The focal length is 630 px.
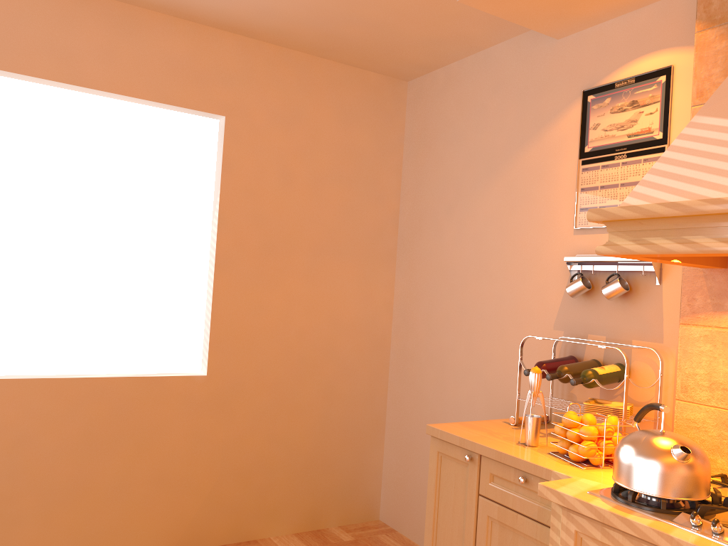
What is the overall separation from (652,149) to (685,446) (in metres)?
1.27

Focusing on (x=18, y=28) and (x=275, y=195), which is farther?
(x=275, y=195)

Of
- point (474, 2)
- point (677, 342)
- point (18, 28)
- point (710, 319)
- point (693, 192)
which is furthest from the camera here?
point (18, 28)

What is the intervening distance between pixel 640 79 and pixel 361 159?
1672mm

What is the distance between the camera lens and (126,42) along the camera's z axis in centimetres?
305

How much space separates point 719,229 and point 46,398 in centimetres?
277

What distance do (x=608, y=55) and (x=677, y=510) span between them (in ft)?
6.07

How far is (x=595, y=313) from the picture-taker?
2613mm

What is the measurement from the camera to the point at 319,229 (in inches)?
142

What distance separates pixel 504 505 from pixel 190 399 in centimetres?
175

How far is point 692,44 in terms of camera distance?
2330mm

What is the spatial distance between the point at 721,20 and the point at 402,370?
2.39m

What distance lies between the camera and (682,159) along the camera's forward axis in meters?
1.72

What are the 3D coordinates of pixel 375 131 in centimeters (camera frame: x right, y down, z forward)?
(7, -85, 379)

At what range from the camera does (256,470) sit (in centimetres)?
343

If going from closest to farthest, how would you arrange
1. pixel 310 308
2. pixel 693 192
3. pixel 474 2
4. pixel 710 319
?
pixel 693 192 < pixel 710 319 < pixel 474 2 < pixel 310 308

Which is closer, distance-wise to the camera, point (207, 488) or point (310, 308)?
point (207, 488)

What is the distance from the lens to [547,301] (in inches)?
112

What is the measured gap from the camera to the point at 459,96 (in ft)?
11.4

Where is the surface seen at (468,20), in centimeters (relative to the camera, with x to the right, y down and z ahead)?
(49, -119, 298)

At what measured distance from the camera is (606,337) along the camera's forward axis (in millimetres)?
2563

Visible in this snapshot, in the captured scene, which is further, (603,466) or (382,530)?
(382,530)

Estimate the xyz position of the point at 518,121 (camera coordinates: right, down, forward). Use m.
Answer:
(0.75, -0.74, 3.07)
